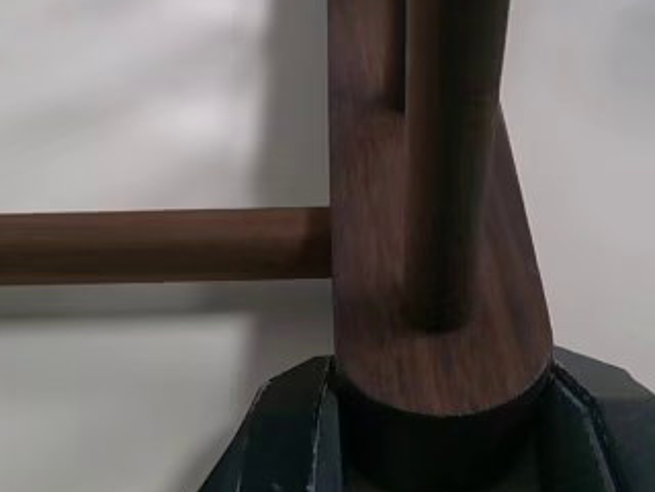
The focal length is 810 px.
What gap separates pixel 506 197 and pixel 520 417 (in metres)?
0.029

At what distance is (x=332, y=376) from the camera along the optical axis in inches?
3.54

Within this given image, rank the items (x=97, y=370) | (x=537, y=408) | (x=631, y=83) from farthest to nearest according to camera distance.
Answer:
(x=631, y=83) → (x=97, y=370) → (x=537, y=408)

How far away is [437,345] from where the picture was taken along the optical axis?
8.5cm

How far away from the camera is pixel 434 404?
0.262 feet

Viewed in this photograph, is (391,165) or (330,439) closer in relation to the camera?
(330,439)

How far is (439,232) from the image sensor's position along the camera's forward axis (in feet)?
0.257

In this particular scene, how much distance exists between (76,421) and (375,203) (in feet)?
0.162

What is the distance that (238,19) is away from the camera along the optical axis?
168 mm

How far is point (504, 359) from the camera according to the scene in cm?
8.3

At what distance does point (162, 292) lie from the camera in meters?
0.123

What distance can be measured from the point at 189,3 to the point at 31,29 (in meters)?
0.033

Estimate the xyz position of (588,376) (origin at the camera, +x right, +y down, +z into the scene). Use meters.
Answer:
(0.027, 0.014, 0.083)

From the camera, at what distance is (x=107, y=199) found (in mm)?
137

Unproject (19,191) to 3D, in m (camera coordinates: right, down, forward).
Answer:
(-0.052, -0.009, 0.139)

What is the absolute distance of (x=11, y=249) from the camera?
4.31 inches

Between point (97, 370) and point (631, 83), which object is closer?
point (97, 370)

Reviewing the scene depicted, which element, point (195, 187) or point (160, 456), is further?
point (195, 187)

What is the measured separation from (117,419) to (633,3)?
0.442 feet

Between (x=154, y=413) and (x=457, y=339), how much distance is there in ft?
0.148

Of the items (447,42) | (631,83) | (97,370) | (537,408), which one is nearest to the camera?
(447,42)

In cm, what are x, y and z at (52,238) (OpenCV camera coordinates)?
(-3.7, -0.1, 10.9)

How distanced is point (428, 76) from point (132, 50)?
110 mm
